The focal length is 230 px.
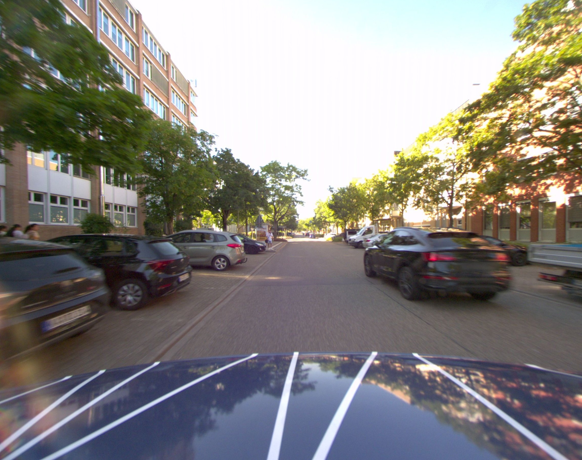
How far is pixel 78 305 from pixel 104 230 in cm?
1380

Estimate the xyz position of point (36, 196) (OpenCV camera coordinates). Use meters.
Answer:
(-18.17, -2.38, 17.15)

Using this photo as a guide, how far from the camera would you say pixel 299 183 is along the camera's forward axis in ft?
126

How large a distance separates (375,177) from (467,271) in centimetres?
3911

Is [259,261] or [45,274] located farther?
[259,261]

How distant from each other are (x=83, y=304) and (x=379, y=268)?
644 cm

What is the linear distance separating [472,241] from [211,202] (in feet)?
89.1

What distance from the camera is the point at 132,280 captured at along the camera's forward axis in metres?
4.28

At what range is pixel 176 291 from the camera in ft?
16.2

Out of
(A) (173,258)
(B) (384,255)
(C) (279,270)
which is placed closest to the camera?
(A) (173,258)

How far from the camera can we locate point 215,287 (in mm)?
7175

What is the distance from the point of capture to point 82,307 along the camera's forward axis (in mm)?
2920

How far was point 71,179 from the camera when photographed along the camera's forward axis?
1803 centimetres

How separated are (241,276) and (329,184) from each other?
34331mm

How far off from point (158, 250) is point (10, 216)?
1599cm

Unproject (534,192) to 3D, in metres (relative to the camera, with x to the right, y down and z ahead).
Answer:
(18.84, -2.85, 17.48)

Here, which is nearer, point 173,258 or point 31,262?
point 31,262

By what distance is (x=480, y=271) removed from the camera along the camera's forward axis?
11.3ft

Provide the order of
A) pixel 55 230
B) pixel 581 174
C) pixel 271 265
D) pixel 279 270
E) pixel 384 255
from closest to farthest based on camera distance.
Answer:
pixel 384 255 < pixel 279 270 < pixel 271 265 < pixel 581 174 < pixel 55 230

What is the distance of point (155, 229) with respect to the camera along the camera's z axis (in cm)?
1936

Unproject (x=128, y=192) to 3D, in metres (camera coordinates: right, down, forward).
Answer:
(-16.26, -3.69, 23.79)

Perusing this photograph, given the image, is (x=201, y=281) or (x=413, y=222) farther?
(x=413, y=222)

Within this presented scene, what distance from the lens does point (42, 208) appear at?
16193 millimetres
